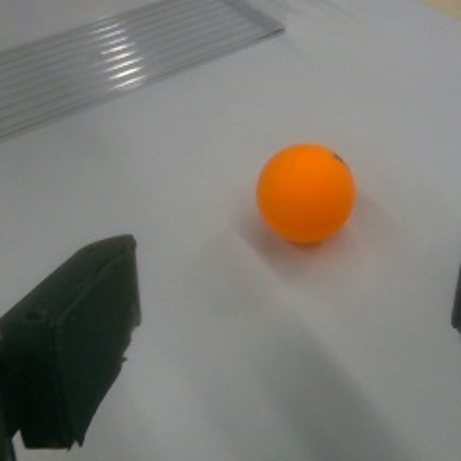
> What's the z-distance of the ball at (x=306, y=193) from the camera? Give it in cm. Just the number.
16
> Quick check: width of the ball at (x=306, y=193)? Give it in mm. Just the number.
40
